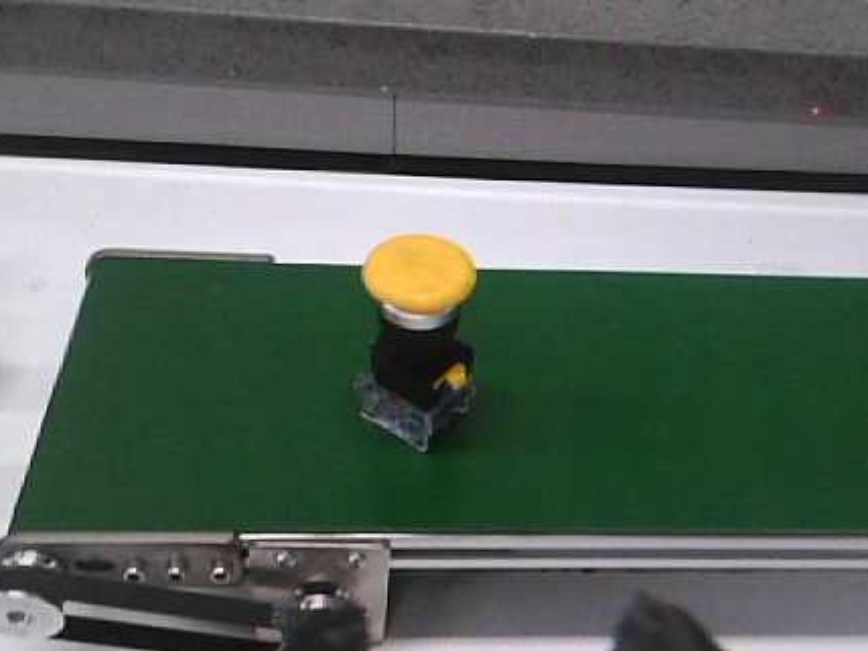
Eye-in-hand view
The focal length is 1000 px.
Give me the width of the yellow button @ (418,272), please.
That'd be about 39 millimeters.
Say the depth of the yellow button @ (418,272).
I'd say 347 millimeters.
